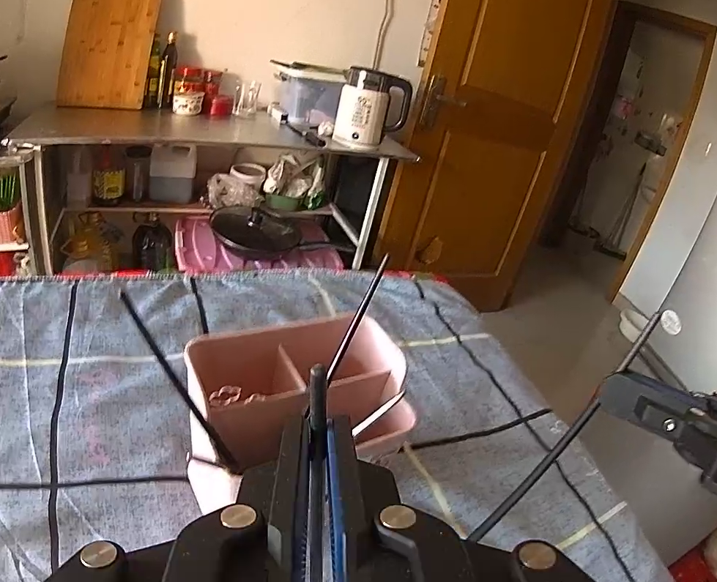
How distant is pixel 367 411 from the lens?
34.5 cm

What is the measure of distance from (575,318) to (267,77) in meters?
2.044

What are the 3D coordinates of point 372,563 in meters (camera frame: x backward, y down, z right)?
(-0.071, 0.049, 0.003)

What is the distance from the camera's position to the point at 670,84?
2.645 meters

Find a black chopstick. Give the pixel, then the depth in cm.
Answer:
(317,392), 13.2 cm

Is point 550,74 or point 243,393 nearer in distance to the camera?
point 243,393

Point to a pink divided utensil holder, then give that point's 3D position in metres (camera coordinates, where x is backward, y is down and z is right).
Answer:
(370, 363), at (-0.356, 0.058, 0.010)

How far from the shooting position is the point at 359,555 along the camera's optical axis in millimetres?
72

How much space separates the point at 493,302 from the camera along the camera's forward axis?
2.131 metres

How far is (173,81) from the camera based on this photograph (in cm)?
131.0

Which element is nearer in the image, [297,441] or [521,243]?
[297,441]

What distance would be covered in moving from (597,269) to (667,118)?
5.051 ft

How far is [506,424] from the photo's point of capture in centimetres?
48.9

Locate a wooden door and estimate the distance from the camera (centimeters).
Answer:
(502,92), 147.3 centimeters

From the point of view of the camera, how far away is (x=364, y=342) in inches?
14.12

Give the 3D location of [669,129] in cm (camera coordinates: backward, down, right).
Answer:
(-307.0, -142.4, 274.2)

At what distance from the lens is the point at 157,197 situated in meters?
1.434

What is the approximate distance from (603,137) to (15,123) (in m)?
3.656

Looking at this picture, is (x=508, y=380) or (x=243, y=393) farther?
(x=508, y=380)

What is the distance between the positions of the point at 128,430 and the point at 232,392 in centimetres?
13.1

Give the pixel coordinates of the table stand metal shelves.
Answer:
[209, 143]
